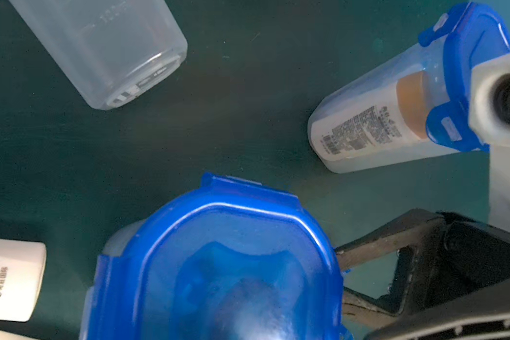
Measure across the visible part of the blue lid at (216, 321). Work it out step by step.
Real size ≈ 8.3 cm
Opposite edges: (91, 305), (339, 338)
Apparent size = √((339 − 91)² + (338 − 305)²) = 250 px
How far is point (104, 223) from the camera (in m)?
0.21
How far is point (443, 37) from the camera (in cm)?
18.8
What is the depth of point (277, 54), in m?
0.29
